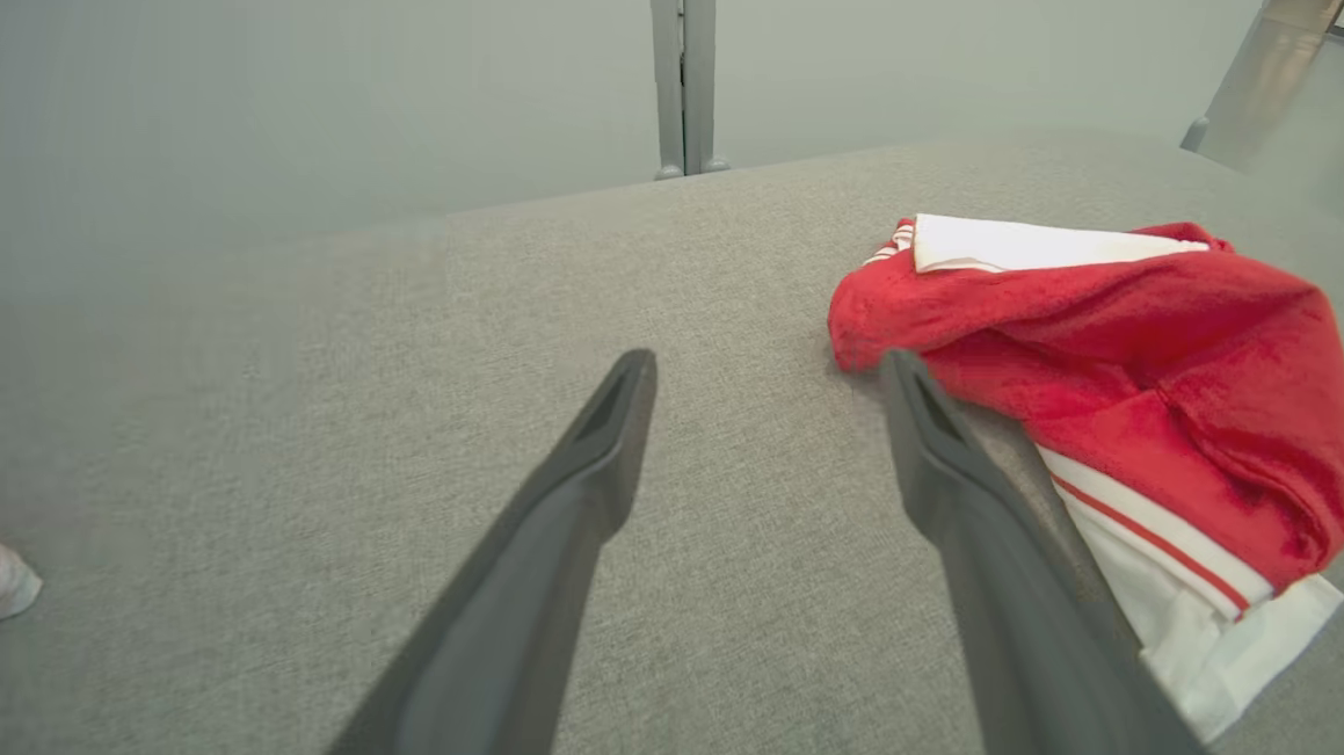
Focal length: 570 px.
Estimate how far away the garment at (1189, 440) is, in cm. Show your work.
Real size ≈ 21.3 cm
Endpoints: (976, 221), (1342, 598)
Size in pixels = √((1342 − 976)² + (598 − 221)²) = 525 px
Distance = focal length × real size / size in pixels = 570 × 21.3 / 525 = 23.1 cm
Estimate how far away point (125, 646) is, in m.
0.173
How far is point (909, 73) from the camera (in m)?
0.795
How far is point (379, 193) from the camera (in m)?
0.627
